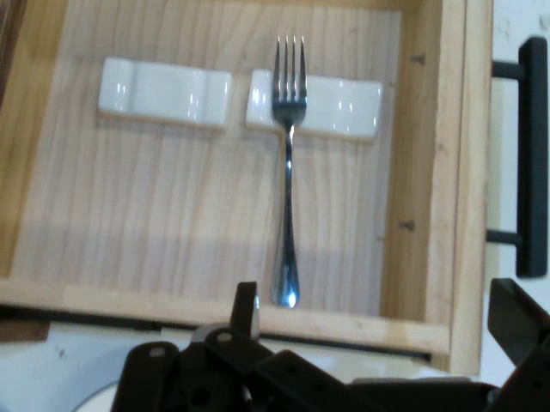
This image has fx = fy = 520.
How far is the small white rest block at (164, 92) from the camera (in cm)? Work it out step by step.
Real size ≈ 10.3 cm
Opposite edges: (101, 84), (229, 101)
Size in the image = sqrt((229 - 101)^2 + (101 - 84)^2) = 129 px
Distance from the camera = focal length * real size / size in the image = 520 * 10.3 / 129 = 41.5 cm
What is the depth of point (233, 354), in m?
0.119
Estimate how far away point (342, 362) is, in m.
0.401
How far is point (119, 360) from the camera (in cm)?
41.3
